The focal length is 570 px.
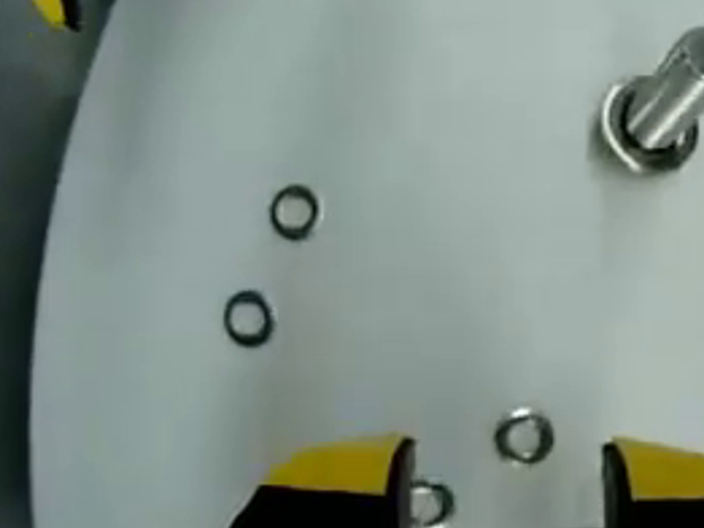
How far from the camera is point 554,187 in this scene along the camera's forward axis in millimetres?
183

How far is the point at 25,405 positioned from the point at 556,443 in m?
0.216

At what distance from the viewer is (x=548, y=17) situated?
0.635ft

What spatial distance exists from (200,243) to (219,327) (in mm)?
30

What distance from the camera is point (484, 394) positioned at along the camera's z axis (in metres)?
0.177

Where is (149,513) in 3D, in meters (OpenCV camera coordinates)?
(-0.078, 0.092, 0.189)

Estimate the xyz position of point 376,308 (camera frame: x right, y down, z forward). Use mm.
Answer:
(8, 14, 187)

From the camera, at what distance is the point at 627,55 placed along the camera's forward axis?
7.34 inches

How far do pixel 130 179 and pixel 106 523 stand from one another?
0.433 feet

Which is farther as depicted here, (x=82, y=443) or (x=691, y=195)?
(x=82, y=443)

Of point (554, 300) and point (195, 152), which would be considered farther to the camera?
point (195, 152)

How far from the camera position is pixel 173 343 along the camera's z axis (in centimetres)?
19.6

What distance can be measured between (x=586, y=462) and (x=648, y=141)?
10.7cm

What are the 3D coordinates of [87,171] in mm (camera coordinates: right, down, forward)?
(-109, -34, 213)

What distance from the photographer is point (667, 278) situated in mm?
172

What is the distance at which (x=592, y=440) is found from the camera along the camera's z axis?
0.555 feet

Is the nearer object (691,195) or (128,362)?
(691,195)

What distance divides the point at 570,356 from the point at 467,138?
0.269 ft

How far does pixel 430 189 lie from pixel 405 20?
68 mm

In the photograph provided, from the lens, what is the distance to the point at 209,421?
190 millimetres

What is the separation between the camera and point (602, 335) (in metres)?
0.174
